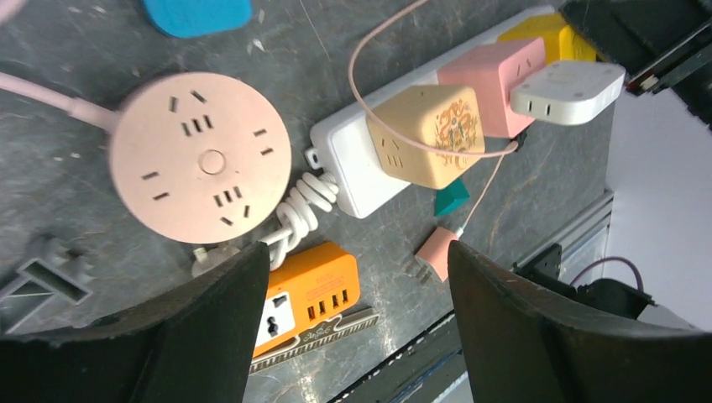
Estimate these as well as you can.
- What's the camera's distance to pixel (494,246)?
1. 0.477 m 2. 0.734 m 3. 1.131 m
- 1
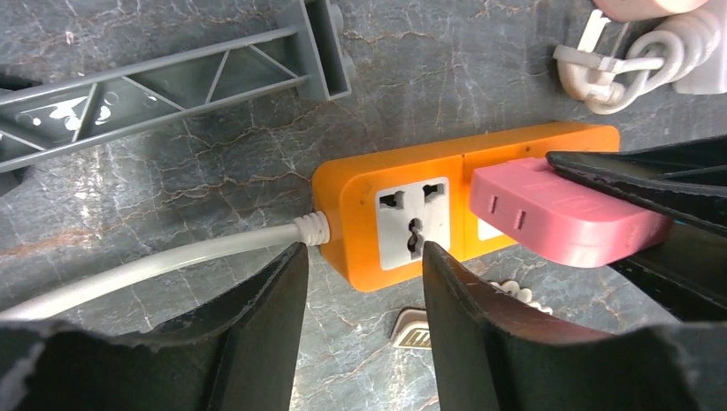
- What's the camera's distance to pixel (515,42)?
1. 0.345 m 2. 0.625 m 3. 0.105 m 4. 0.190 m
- 4
